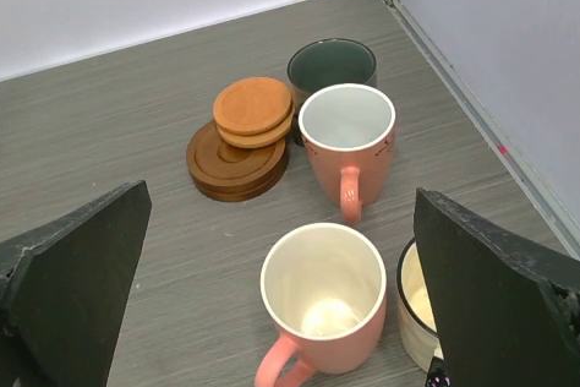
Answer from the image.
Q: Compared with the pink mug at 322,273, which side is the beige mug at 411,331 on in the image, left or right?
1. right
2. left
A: 1.
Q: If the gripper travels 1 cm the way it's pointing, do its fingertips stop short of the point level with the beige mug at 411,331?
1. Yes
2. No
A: 1.
